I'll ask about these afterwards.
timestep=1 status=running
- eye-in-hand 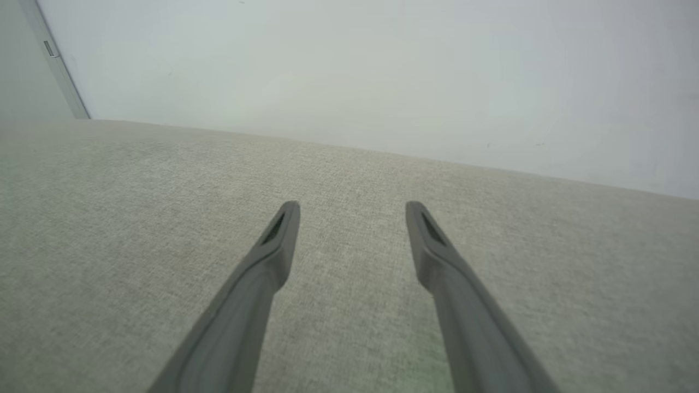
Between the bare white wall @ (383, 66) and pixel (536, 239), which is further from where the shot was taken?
The bare white wall @ (383, 66).

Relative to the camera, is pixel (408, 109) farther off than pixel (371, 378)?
Yes.

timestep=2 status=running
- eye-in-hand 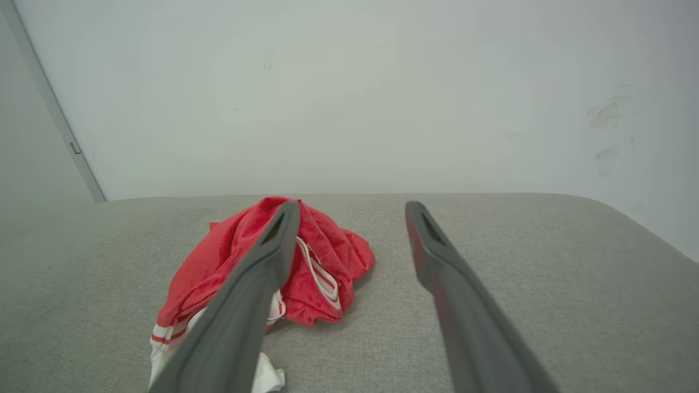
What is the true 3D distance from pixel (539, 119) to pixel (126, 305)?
77.2 cm.

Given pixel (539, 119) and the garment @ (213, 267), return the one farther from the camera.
Pixel (539, 119).

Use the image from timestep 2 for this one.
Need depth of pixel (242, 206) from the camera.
50.2 cm.

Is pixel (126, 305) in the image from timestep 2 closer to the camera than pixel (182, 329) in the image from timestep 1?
No.

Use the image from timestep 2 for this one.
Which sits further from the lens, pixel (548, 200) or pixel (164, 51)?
Pixel (164, 51).

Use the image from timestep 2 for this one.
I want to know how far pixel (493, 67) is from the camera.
54.3 cm.

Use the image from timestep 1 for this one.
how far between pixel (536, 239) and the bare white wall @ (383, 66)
34.2 cm.

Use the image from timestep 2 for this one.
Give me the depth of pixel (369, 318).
25.3 cm.

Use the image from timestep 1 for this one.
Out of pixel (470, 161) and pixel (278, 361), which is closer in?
Pixel (278, 361).

